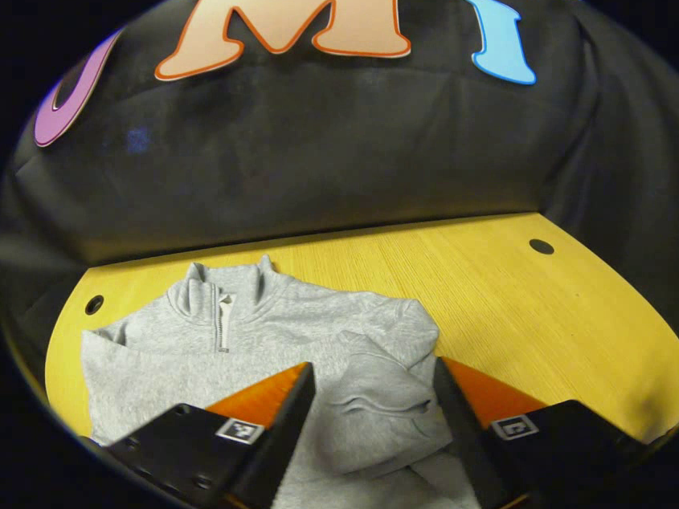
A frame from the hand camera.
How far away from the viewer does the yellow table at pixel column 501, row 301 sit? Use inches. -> 11.5
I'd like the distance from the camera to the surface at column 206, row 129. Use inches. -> 11.2
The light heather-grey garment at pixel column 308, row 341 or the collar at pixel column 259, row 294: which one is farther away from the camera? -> collar
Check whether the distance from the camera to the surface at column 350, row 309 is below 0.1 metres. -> nope
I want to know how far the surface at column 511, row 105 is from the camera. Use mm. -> 297
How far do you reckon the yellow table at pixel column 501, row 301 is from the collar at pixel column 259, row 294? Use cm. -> 32.1
